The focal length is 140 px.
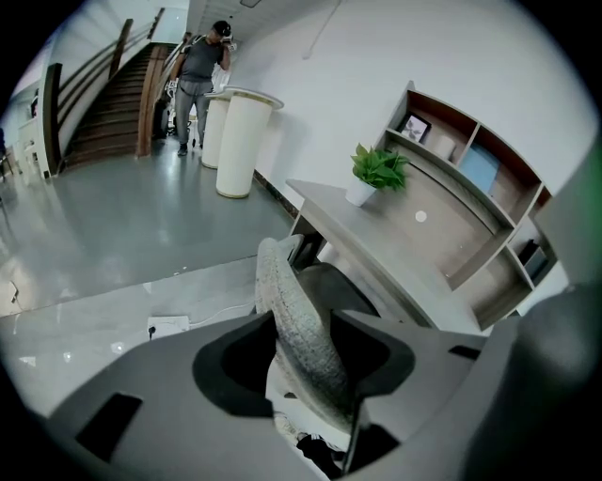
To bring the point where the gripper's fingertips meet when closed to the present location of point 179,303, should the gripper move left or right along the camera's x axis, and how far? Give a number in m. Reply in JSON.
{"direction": "left", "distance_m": 0.611}

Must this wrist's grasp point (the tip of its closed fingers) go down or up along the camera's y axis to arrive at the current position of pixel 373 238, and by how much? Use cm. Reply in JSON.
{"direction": "up", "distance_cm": 6.3}

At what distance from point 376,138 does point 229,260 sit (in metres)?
0.963

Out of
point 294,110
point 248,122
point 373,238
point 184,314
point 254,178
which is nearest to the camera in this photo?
point 373,238

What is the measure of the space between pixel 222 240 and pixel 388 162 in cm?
85.4

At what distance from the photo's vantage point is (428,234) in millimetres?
505

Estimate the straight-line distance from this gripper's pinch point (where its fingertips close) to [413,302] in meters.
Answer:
0.287

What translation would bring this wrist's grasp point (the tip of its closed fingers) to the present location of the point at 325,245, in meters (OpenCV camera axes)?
(0.156, -0.026, 0.816)

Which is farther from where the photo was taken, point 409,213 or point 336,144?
point 336,144

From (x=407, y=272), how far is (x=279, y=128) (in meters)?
1.422

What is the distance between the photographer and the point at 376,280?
0.326m

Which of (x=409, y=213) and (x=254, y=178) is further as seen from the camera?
(x=254, y=178)

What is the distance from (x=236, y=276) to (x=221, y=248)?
0.168 meters

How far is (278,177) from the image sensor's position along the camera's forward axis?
1.198 metres

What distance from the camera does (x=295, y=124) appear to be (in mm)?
935

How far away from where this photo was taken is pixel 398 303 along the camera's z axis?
0.952 ft

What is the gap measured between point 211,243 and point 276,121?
1.239 meters

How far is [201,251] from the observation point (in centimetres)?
61.5

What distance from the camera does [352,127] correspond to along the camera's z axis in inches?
25.67

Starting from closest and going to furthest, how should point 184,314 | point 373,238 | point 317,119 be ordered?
point 373,238
point 184,314
point 317,119

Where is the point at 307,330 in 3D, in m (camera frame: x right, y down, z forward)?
(0.004, 0.054, 0.078)

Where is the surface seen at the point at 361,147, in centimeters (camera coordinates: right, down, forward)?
(21.1, -33.1, 41.9)

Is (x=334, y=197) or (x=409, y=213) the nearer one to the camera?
(x=334, y=197)

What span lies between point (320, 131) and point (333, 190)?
0.575 metres

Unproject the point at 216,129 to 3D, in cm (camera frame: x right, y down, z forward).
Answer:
(-81.9, -109.7, 104.1)

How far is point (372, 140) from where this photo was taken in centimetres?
60.0

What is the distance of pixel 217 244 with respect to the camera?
682mm
